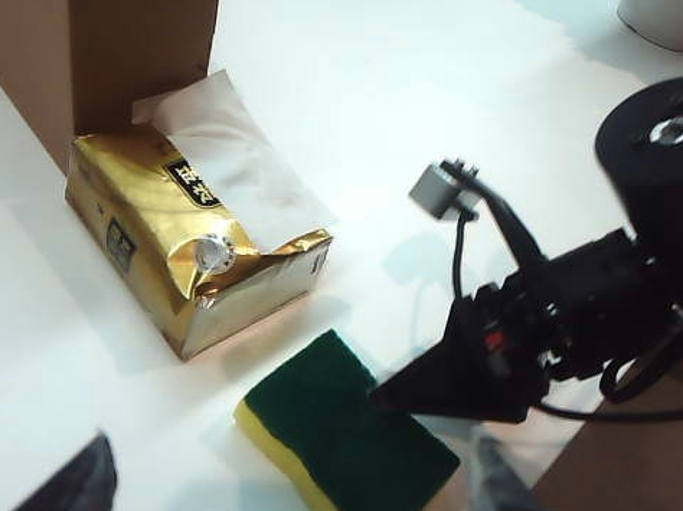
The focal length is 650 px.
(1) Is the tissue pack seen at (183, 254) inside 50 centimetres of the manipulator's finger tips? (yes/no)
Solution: Yes.
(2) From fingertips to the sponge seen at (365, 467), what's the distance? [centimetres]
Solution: Approximately 25.6 centimetres.
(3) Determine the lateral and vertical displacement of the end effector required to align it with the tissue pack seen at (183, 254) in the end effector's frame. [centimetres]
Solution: 8.4 centimetres left, 11.6 centimetres down.
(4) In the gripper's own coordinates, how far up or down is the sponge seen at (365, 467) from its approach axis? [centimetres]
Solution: 20.0 centimetres down.
